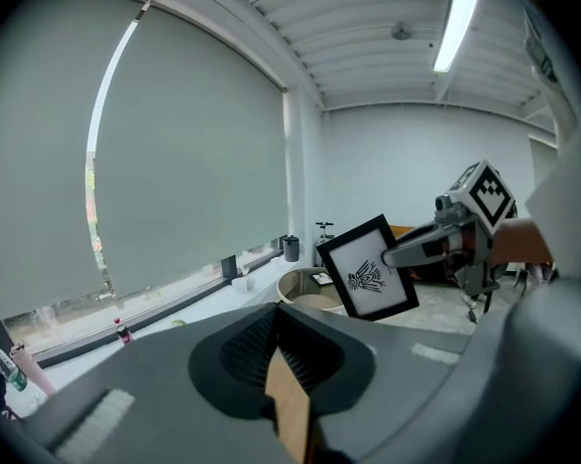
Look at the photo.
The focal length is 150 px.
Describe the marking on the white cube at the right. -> A black-and-white square fiducial pattern
So how far away from us is the point at (340, 120) in this picture? -> around 2.233 meters
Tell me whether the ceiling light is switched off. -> No, the ceiling light is on.
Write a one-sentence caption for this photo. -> A gripper holds up a framed picture in a white room with large covered windows.
